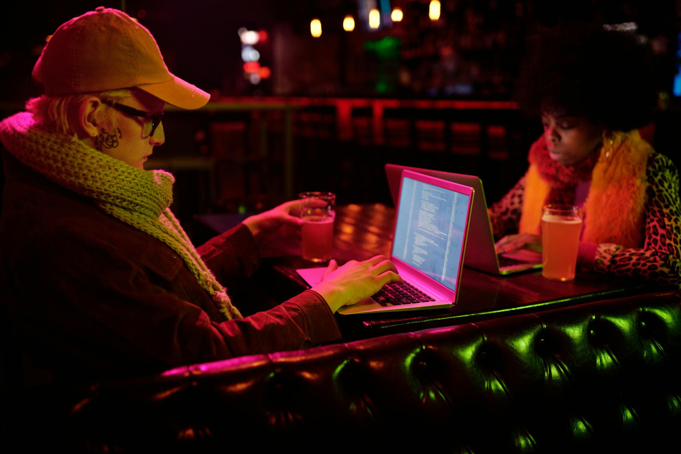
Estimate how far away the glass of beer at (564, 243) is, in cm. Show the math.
Edge pixels: (561, 205), (561, 281)
Real size ≈ 22.4 cm
Apparent size = 281 - 205 = 76 px
Focal length ≈ 550 px
Depth = focal length * real size / apparent size = 550 * 22.4 / 76 = 162.1 cm
